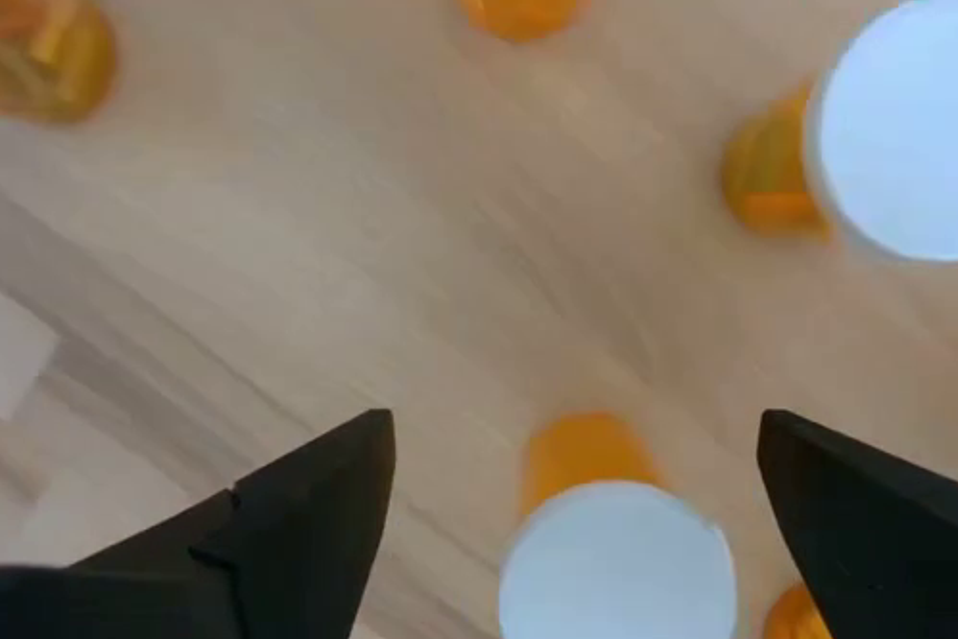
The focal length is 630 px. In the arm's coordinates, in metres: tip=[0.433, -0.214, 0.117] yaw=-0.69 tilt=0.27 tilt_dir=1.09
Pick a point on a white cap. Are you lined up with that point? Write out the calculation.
White cap: at (617, 580)
Where the gripper would land: (575, 365)
Offset right in the image ~ 0.007 m
Offset up in the image ~ -0.028 m
Image right, in the arm's axes = (cos(yaw), sin(yaw)) = (cos(-0.69), sin(-0.69)) = (0.771, -0.637)
Image up, in the arm's axes = (-sin(yaw), cos(yaw)) = (0.637, 0.771)
Move = offset right * image right + offset up * image up = 0.007 * (0.771, -0.637) + (-0.028) * (0.637, 0.771) = (-0.012, -0.026) m
Target = tip + move = (0.433, -0.214) + (-0.012, -0.026) = (0.421, -0.240) m
Distance to move = sqrt((-0.012)**2 + (-0.026)**2) = 0.029 m
Lined up (within 0.02 m)? 0.029 >= 0.02, so no
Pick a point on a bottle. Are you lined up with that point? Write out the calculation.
Bottle: at (519, 6)
Where the gripper would land: (575, 365)
Offset right in the image ~ -0.016 m
Offset up in the image ~ 0.095 m
Image right, in the arm's axes = (cos(yaw), sin(yaw)) = (cos(-0.69), sin(-0.69)) = (0.771, -0.637)
Image up, in the arm's axes = (-sin(yaw), cos(yaw)) = (0.637, 0.771)
Move = offset right * image right + offset up * image up = -0.016 * (0.771, -0.637) + 0.095 * (0.637, 0.771) = (0.048, 0.083) m
Target = tip + move = (0.433, -0.214) + (0.048, 0.083) = (0.481, -0.131) m
Distance to move = sqrt(0.048**2 + 0.083**2) = 0.096 m
Lined up (within 0.02 m)? 0.096 >= 0.02, so no
